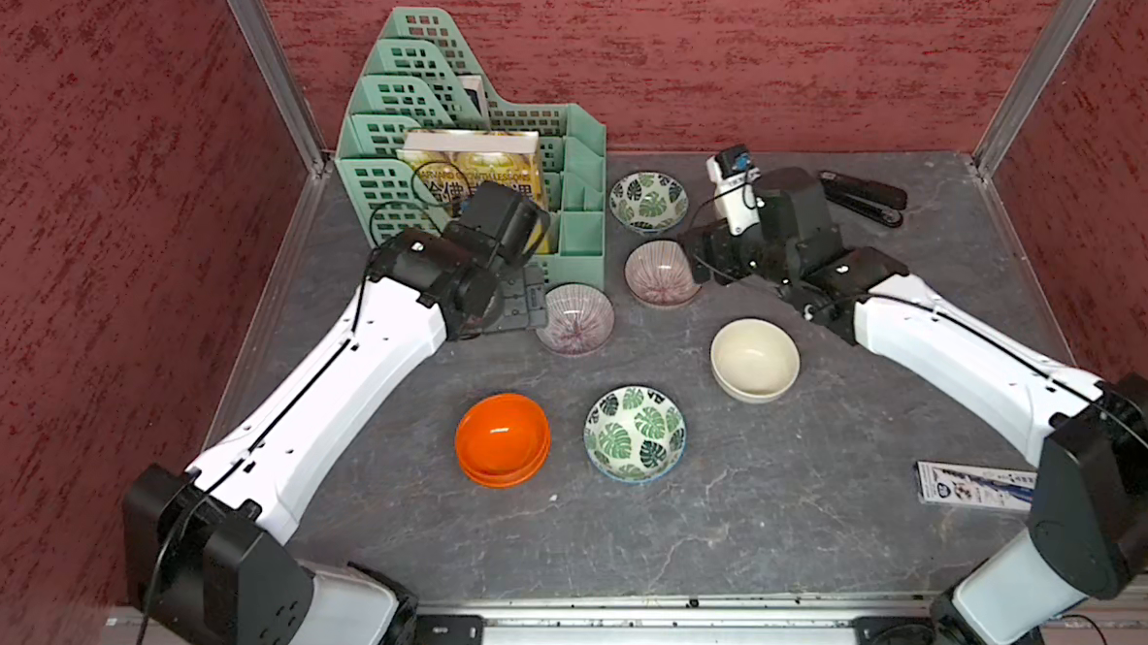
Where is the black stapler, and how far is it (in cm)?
(880, 203), 112.7 cm
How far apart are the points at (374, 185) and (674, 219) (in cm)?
45.7
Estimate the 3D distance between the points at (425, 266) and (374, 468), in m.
0.471
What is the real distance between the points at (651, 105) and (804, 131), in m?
0.278
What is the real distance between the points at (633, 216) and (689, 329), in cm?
21.7
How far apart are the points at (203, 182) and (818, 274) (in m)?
0.808
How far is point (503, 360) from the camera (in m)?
0.984
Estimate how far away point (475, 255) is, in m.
0.552
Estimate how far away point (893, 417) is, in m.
0.935
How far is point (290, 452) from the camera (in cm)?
43.7
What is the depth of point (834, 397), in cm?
95.0
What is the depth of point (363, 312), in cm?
50.6
